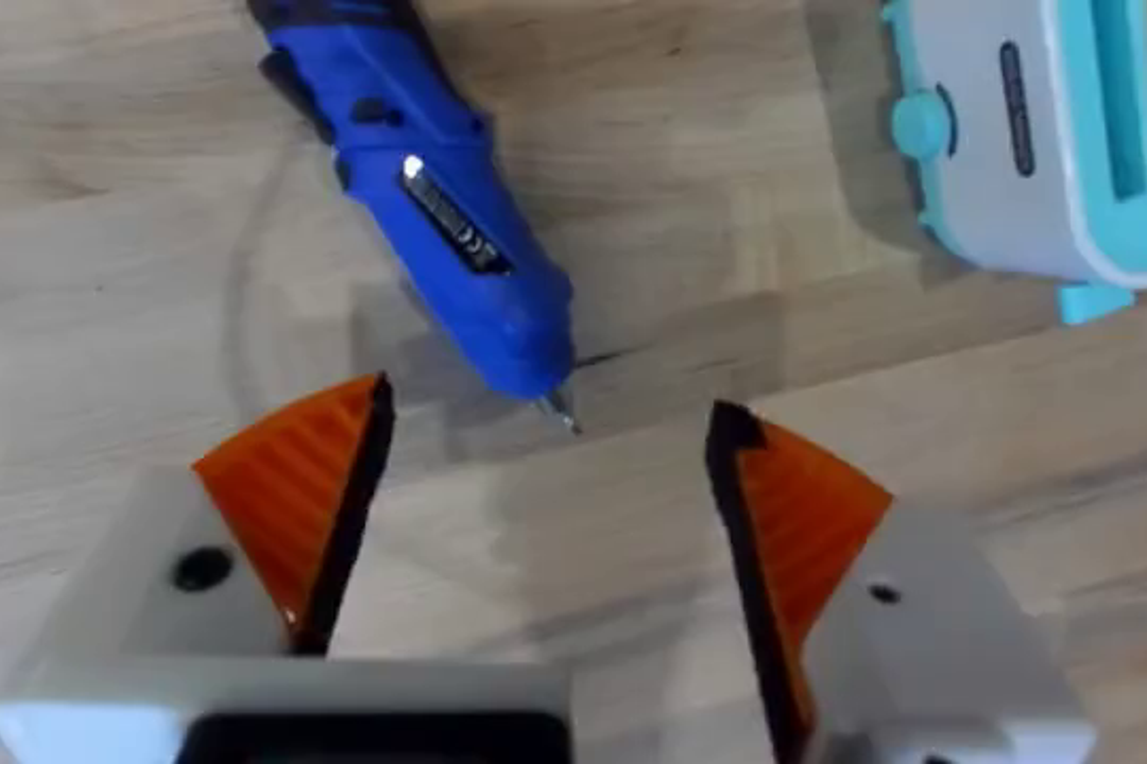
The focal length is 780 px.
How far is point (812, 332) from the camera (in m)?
0.34
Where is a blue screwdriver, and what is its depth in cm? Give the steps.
Position in the image: (353, 71)
Endpoints: (386, 235), (492, 161)
Apparent size = √((492 − 386)² + (235 − 161)²) = 129 px
Actual size ≈ 4.5 cm
Depth = focal length × actual size / apparent size = 780 × 4.5 / 129 = 27.2 cm
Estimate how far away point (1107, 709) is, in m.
0.41
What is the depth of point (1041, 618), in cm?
39.1
